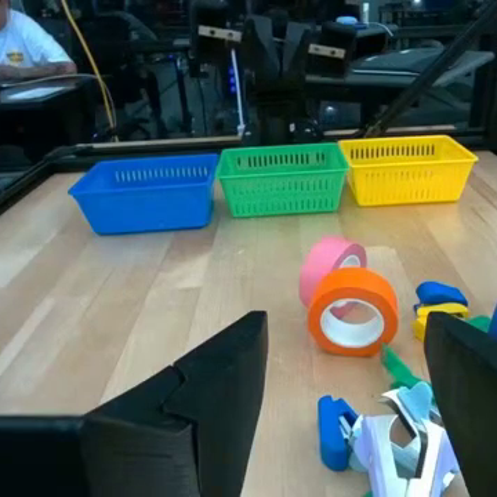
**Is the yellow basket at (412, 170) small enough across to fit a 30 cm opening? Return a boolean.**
true

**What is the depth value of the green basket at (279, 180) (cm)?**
I'd say 49.7 cm.

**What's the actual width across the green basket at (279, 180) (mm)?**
I'd say 137 mm.

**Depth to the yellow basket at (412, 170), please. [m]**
0.517 m.

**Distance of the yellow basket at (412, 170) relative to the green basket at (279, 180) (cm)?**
Straight line: 15.4 cm.

